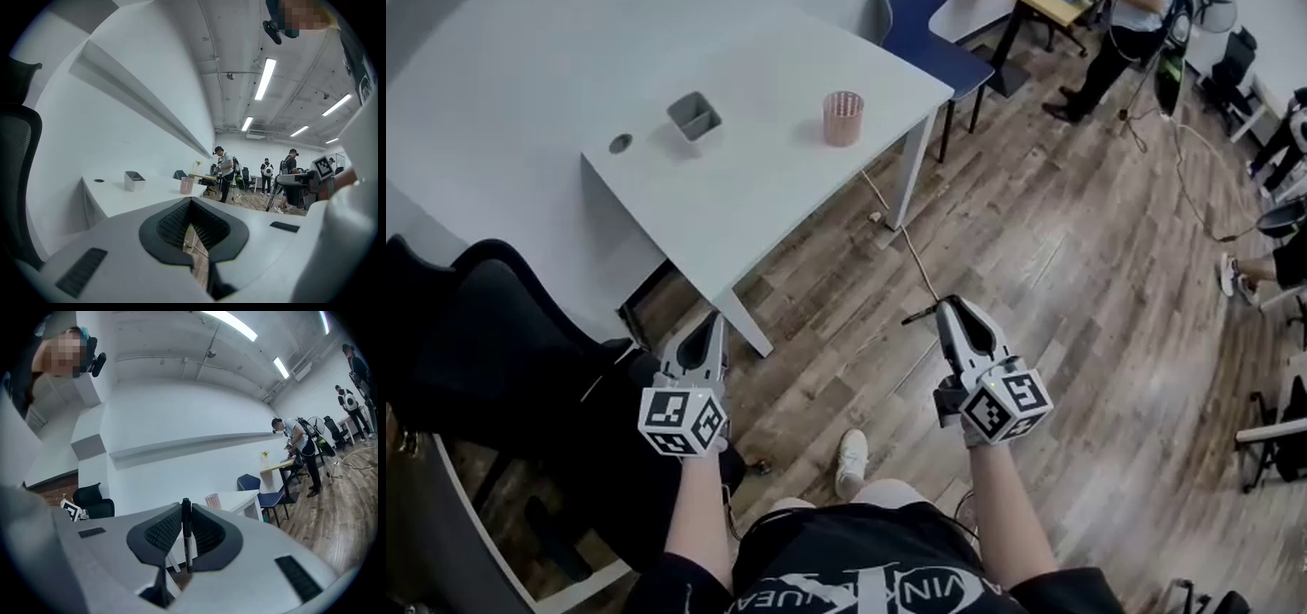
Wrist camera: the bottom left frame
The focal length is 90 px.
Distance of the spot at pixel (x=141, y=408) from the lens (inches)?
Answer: 42.8 in
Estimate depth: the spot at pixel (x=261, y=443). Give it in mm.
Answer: 1841 mm
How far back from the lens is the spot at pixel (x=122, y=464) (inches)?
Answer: 36.9 in
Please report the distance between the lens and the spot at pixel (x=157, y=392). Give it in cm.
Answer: 130.1 cm
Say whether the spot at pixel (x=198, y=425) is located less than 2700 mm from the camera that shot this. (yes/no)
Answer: Yes
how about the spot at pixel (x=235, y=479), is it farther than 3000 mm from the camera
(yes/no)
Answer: No
